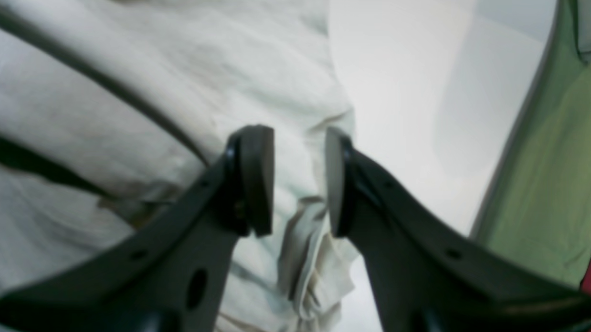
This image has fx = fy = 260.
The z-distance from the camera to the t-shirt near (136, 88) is 0.129 meters.
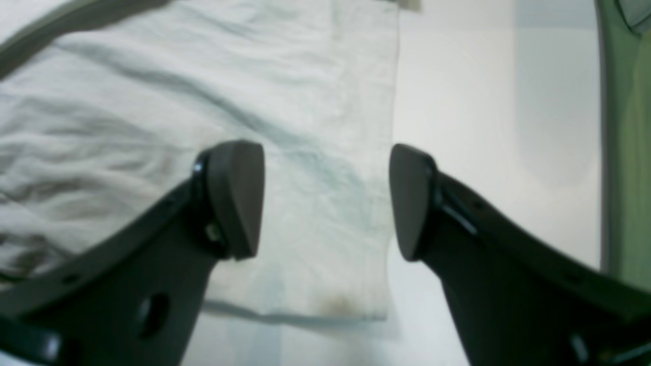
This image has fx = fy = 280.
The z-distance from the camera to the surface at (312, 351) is 0.173 meters.
